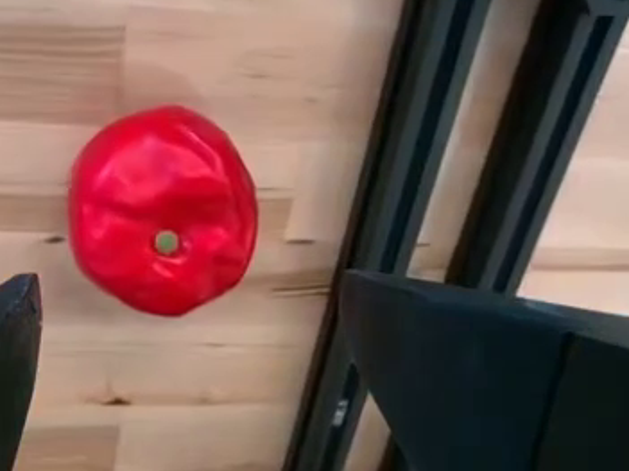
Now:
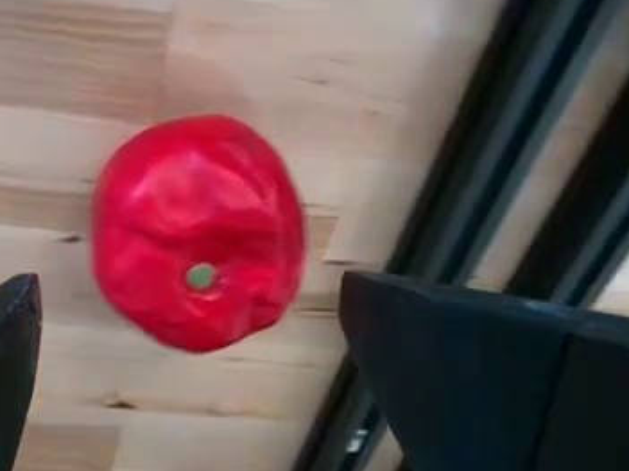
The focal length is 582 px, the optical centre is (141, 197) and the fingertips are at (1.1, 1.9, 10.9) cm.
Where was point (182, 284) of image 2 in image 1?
[151, 249]
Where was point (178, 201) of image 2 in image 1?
[140, 177]
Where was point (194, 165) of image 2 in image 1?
[151, 146]
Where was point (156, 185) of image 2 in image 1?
[120, 166]
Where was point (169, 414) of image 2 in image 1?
[163, 407]
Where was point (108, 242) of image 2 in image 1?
[82, 219]
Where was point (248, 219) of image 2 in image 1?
[201, 186]
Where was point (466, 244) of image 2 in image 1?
[406, 211]
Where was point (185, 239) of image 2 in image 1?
[149, 209]
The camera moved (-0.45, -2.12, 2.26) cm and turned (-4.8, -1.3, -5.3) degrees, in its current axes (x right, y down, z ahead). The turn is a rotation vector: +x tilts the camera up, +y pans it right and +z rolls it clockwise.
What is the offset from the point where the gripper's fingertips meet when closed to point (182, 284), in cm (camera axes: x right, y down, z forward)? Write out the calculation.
Same point in image 1: (151, 249)
Lens distortion: small
Without the rotation = (151, 249) rotated by (4.8, 1.3, 5.3) degrees = (162, 201)
Shift in y = 201 − 284 = -83 px
Pixels from centre = 201 − 197 = 4 px
Depth = (focal length × move down − pixels from centre × move ahead) ÷ shift = (582 × (-2.12) − 4 × 2.26) ÷ (-83) = (-1233.84 − 9.04) ÷ (-83) = -1242.88 ÷ (-83) = 15.0 cm
Right of the camera = (x − centre x) × depth ÷ focal length = (182 − 141) × 15.0 ÷ 582 = 1.1 cm
Down from the camera = (y − centre y) × depth ÷ focal length = (284 − 197) × 15.0 ÷ 582 = 2.2 cm
Offset = (right, down, depth) − fingertips = (1.1, 2.2, 15.0) − (1.1, 1.9, 10.9) = (0.0, 0.3, 4.1) cm
Is that point where the fingertips would close? no
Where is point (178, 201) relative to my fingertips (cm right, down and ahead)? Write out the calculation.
Same point in image 1: (140, 177)
Lens distortion: small
Without the rotation = (140, 177) rotated by (4.8, 1.3, 5.3) degrees = (157, 129)
Shift in y = 129 − 201 = -72 px
Pixels from centre = 129 − 197 = -68 px
Depth = (focal length × move down − pixels from centre × move ahead) ÷ shift = (582 × (-2.12) − (-68) × 2.26) ÷ (-72) = (-1233.84 − (-153.68)) ÷ (-72) = -1080.16 ÷ (-72) = 15.0 cm
Right of the camera = (x − centre x) × depth ÷ focal length = (178 − 141) × 15.0 ÷ 582 = 1.0 cm
Down from the camera = (y − centre y) × depth ÷ focal length = (201 − 197) × 15.0 ÷ 582 = 0.1 cm
Offset = (right, down, depth) − fingertips = (1.0, 0.1, 15.0) − (1.1, 1.9, 10.9) = (-0.1, -1.8, 4.1) cm
Is that point where the fingertips would close? no
